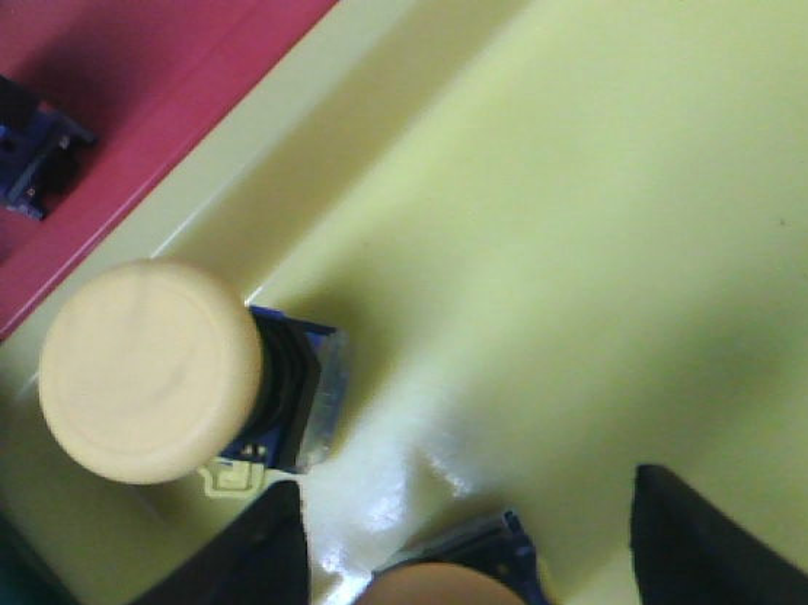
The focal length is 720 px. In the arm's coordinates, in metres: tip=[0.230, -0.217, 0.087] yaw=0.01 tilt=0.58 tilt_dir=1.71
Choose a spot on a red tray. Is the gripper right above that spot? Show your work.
Red tray: at (147, 71)
Where the gripper would land: (500, 514)
Error right in the image ≈ -0.099 m
Error up in the image ≈ 0.128 m
Image right, in the arm's axes = (cos(yaw), sin(yaw)) = (cos(0.01), sin(0.01)) = (1.000, 0.010)
Image up, in the arm's axes = (-sin(yaw), cos(yaw)) = (-0.010, 1.000)
Move = error right * image right + error up * image up = -0.099 * (1.000, 0.010) + 0.128 * (-0.010, 1.000) = (-0.100, 0.127) m
Target = tip + move = (0.230, -0.217) + (-0.100, 0.127) = (0.130, -0.090) m
Length of the move = sqrt((-0.100)^2 + 0.127^2) = 0.162 m
Lined up (within 0.02 m)? 0.162 >= 0.02, so no
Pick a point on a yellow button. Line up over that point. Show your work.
Yellow button: at (150, 364)
Where the gripper would land: (500, 514)
Error right in the image ≈ -0.054 m
Error up in the image ≈ 0.028 m
Image right, in the arm's axes = (cos(yaw), sin(yaw)) = (cos(0.01), sin(0.01)) = (1.000, 0.010)
Image up, in the arm's axes = (-sin(yaw), cos(yaw)) = (-0.010, 1.000)
Move = error right * image right + error up * image up = -0.054 * (1.000, 0.010) + 0.028 * (-0.010, 1.000) = (-0.054, 0.027) m
Target = tip + move = (0.230, -0.217) + (-0.054, 0.027) = (0.176, -0.190) m
Length of the move = sqrt((-0.054)^2 + 0.027^2) = 0.060 m
Lined up already (within 0.02 m)? 0.060 >= 0.02, so no
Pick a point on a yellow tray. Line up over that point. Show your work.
Yellow tray: at (609, 236)
Where the gripper would land: (500, 514)
Error right in the image ≈ 0.032 m
Error up in the image ≈ 0.072 m
Image right, in the arm's axes = (cos(yaw), sin(yaw)) = (cos(0.01), sin(0.01)) = (1.000, 0.010)
Image up, in the arm's axes = (-sin(yaw), cos(yaw)) = (-0.010, 1.000)
Move = error right * image right + error up * image up = 0.032 * (1.000, 0.010) + 0.072 * (-0.010, 1.000) = (0.031, 0.072) m
Target = tip + move = (0.230, -0.217) + (0.031, 0.072) = (0.261, -0.145) m
Length of the move = sqrt(0.031^2 + 0.072^2) = 0.078 m
Lined up already (within 0.02 m)? 0.078 >= 0.02, so no
